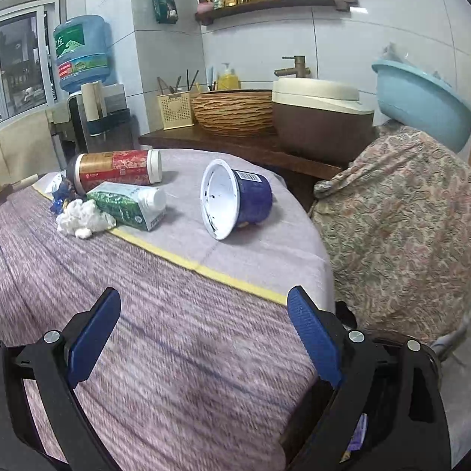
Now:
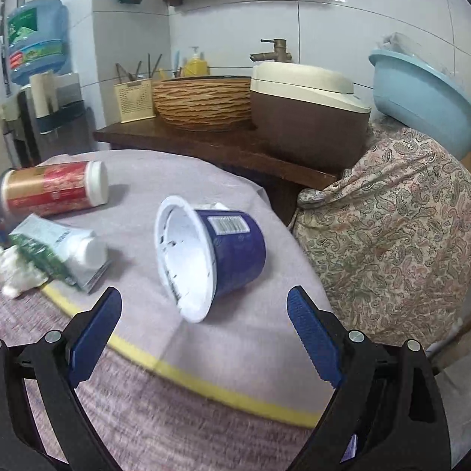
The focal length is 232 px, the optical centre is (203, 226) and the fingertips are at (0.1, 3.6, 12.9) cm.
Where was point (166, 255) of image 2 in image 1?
[207, 204]
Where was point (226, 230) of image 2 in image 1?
[246, 178]
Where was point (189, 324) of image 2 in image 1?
[220, 243]
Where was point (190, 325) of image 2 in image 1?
[220, 245]
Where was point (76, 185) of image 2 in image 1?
[140, 165]
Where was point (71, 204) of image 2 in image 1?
[134, 180]
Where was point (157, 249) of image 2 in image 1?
[202, 200]
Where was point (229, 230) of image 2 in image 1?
[248, 178]
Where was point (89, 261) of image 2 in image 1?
[156, 203]
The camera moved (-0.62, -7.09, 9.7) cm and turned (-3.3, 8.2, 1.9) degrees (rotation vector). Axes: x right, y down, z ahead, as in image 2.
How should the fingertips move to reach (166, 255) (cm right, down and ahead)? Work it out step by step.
Match in image 1: (207, 204)
Lens distortion: small
Corrected for the turn = (207, 204) rotated by (3.3, -8.2, -1.9) degrees = (173, 191)
Parallax in y = 191 − 255 = -64 px
Pixels from centre = 191 − 226 = -35 px
Depth = (focal length × move down − pixels from centre × move ahead) / parallax = (232 × (-7.09) − (-35) × 9.7) / (-64) = (-1644.88 − (-339.5)) / (-64) = -1305.38 / (-64) = 20.4 cm
Right of the camera = (x − centre x) × depth / focal length = (166 − 203) × 20.4 / 232 = -3.3 cm
Down from the camera = (y − centre y) × depth / focal length = (255 − 226) × 20.4 / 232 = 2.5 cm
Offset = (right, down, depth) − fingertips = (-3.3, 2.5, 20.4) − (0.1, 3.6, 12.9) = (-3.4, -1.1, 7.5) cm
If I closed now, would that point be between the fingertips? no
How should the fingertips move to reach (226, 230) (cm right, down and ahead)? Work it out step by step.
Match in image 1: (246, 178)
Lens distortion: small
Corrected for the turn = (246, 178) rotated by (3.3, -8.2, -1.9) degrees = (211, 164)
Parallax in y = 164 − 230 = -66 px
Pixels from centre = 164 − 226 = -62 px
Depth = (focal length × move down − pixels from centre × move ahead) / parallax = (232 × (-7.09) − (-62) × 9.7) / (-66) = (-1644.88 − (-601.4)) / (-66) = -1043.48 / (-66) = 15.8 cm
Right of the camera = (x − centre x) × depth / focal length = (226 − 203) × 15.8 / 232 = 1.6 cm
Down from the camera = (y − centre y) × depth / focal length = (230 − 226) × 15.8 / 232 = 0.3 cm
Offset = (right, down, depth) − fingertips = (1.6, 0.3, 15.8) − (0.1, 3.6, 12.9) = (1.5, -3.3, 2.9) cm
If I closed now, would that point be between the fingertips? no
